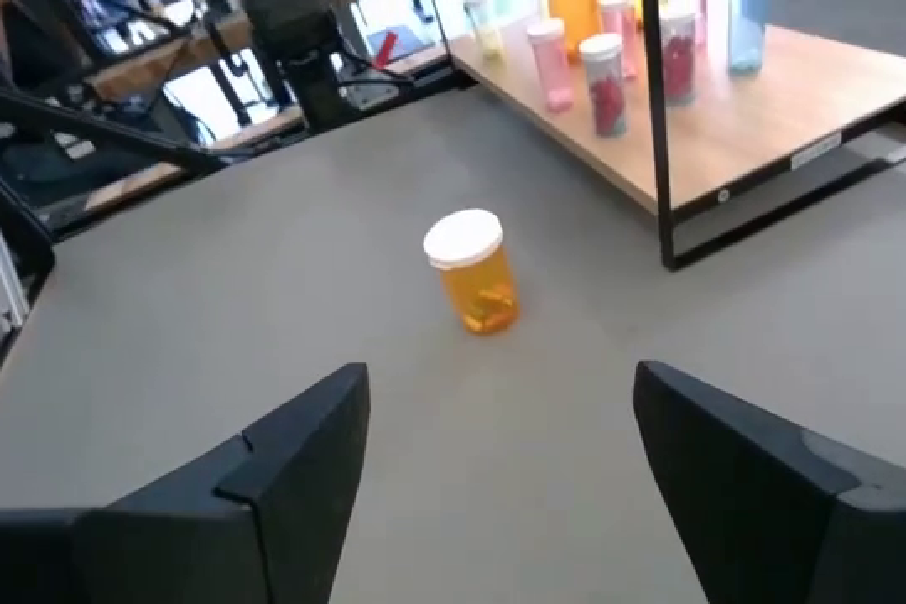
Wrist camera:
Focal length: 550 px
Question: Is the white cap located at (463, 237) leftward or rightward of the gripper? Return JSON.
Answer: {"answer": "left"}

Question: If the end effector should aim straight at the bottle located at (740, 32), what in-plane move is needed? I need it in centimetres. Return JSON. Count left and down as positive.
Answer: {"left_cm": -17.8, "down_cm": -9.6}

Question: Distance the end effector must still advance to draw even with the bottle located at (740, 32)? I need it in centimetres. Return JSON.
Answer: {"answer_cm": 31.6}

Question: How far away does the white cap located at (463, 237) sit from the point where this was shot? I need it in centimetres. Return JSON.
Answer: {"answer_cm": 31.0}

